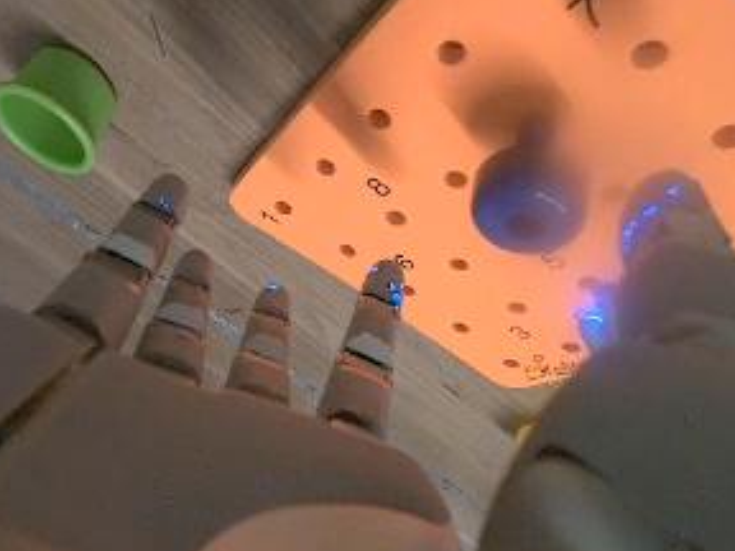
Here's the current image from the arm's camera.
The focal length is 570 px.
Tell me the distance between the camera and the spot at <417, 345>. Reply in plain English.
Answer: Seen from the camera, the spot at <417, 345> lies at a depth of 14.6 inches.
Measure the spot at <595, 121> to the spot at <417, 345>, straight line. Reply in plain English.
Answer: The spot at <417, 345> lies at a distance from the spot at <595, 121> of about 7.9 inches.
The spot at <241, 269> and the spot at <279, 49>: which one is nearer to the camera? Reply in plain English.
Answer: In this photo, of the spot at <241, 269> and the spot at <279, 49>, the one closer to the camera is the spot at <279, 49>.
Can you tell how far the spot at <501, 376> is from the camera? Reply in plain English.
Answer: The z-distance from the camera to the spot at <501, 376> is 14.1 inches.
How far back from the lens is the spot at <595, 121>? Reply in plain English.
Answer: The spot at <595, 121> appears at a camera distance of 7.7 inches.
